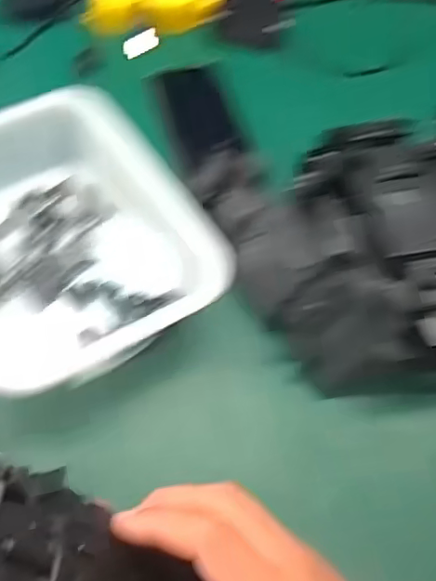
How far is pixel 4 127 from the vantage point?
1.523ft

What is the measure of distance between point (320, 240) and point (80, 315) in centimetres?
19.5

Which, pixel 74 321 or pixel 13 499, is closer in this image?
pixel 13 499

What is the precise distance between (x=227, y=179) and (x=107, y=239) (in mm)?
111

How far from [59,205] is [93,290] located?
0.096 meters

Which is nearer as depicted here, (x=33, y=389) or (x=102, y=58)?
(x=33, y=389)

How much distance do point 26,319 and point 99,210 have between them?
0.128 metres

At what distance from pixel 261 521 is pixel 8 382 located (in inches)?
8.21

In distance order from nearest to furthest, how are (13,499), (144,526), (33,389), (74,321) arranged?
1. (13,499)
2. (144,526)
3. (33,389)
4. (74,321)

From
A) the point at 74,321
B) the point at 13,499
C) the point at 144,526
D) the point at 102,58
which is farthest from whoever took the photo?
the point at 102,58

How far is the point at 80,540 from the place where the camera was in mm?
221

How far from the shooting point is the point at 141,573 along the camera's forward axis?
0.797 ft

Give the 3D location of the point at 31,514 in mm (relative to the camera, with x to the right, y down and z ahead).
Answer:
(-76, 91, 210)

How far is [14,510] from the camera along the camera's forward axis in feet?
0.678

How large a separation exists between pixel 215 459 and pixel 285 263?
0.153 metres

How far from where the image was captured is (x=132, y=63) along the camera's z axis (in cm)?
62.6

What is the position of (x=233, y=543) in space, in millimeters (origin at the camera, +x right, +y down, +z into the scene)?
(5, 102, 224)

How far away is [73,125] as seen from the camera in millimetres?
486

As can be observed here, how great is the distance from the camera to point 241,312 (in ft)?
1.420

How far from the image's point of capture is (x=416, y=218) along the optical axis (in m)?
0.426

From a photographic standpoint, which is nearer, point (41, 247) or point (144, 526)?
point (144, 526)

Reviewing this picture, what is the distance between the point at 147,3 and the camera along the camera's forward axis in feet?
2.034

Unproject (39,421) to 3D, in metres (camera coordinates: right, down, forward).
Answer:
(-0.126, 0.092, 0.369)
